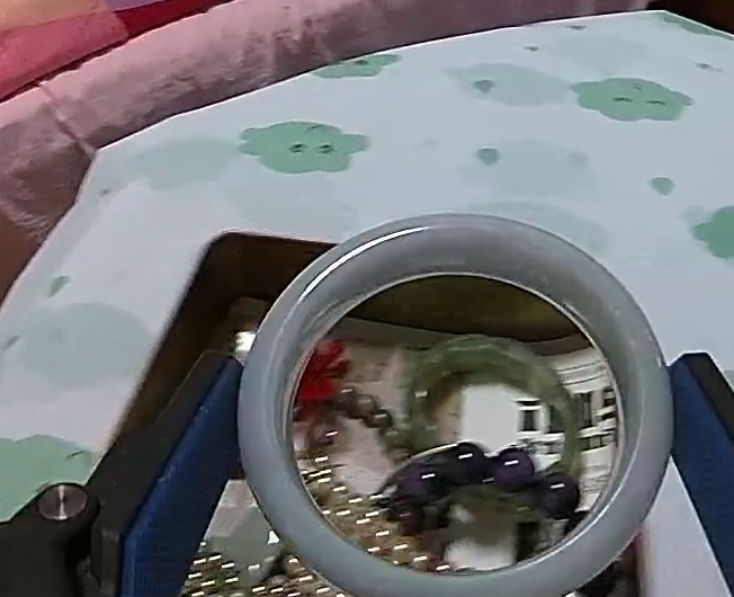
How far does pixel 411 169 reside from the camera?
1.119 feet

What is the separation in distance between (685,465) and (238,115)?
32.6cm

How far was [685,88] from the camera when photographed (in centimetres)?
37.5

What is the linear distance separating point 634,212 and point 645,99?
10.0 cm

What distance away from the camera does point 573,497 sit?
186 millimetres

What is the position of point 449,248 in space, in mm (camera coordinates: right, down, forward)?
(15, -9, 122)

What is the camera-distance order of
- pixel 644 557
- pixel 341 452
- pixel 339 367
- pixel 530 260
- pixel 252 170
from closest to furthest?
pixel 530 260
pixel 644 557
pixel 341 452
pixel 339 367
pixel 252 170

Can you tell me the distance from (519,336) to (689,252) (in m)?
0.101

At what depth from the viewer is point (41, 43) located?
2.298ft

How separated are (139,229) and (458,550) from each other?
20.6 centimetres

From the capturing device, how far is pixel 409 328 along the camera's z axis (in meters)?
0.272

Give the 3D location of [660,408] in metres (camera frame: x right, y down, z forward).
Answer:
(0.046, 0.019, 0.103)

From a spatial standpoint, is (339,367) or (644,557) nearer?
(644,557)

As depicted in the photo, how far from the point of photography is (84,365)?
0.263 meters

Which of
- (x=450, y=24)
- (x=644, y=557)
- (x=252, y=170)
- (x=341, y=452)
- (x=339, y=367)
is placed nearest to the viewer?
(x=644, y=557)

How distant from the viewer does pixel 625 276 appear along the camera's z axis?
0.947ft

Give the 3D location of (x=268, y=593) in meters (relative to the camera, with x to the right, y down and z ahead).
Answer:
(-0.032, 0.091, 0.198)

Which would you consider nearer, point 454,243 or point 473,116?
point 454,243

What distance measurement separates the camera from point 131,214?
326mm

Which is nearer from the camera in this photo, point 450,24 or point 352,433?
point 352,433

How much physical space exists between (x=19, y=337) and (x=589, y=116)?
1.027ft

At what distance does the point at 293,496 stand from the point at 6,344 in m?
0.230

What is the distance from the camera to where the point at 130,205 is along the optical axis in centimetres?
33.1
